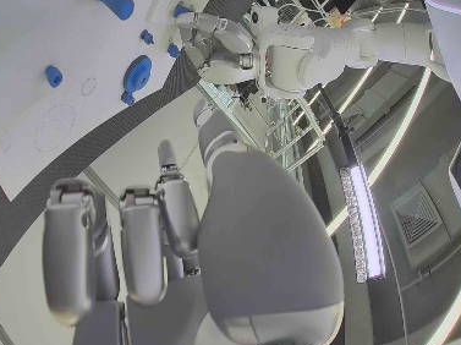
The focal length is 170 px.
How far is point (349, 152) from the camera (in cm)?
57.0
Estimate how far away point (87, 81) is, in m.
0.17
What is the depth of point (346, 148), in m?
0.58
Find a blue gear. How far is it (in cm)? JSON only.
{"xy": [137, 75], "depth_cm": 25.0}
